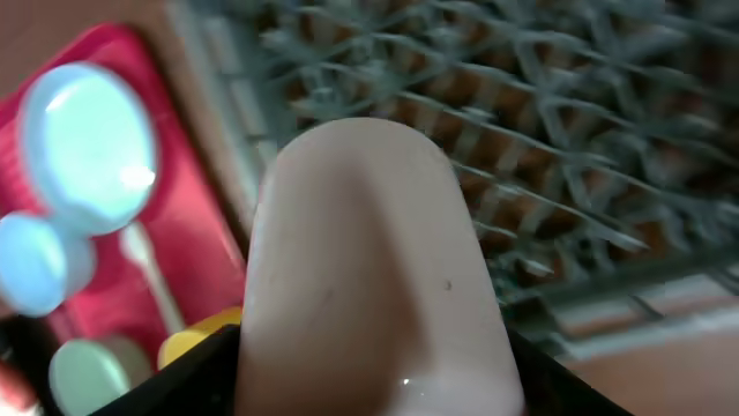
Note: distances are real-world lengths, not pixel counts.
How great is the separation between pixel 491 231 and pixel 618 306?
4.14 inches

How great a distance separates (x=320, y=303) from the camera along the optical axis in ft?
0.248

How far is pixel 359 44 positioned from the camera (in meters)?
0.316

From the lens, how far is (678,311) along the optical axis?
0.732 ft

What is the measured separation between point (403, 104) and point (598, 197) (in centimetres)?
17.3

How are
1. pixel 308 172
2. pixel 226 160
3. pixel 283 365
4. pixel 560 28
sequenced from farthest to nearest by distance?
pixel 226 160, pixel 560 28, pixel 308 172, pixel 283 365

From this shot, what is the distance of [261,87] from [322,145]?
0.832ft

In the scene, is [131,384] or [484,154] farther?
[131,384]

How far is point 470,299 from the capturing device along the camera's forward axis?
0.082 meters

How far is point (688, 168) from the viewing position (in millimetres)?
274

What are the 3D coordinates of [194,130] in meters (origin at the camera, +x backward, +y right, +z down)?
(-0.391, -0.180, -0.081)

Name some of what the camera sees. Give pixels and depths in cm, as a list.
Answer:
- pink cup [370, 254]: 8.0 cm

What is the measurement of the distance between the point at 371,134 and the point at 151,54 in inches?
15.49

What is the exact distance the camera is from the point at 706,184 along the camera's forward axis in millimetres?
273

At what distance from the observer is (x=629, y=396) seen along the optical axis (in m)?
0.323

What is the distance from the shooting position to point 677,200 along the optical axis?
0.278 meters

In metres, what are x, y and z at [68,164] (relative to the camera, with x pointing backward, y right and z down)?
(-0.437, -0.351, -0.050)

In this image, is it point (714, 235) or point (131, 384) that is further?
point (131, 384)
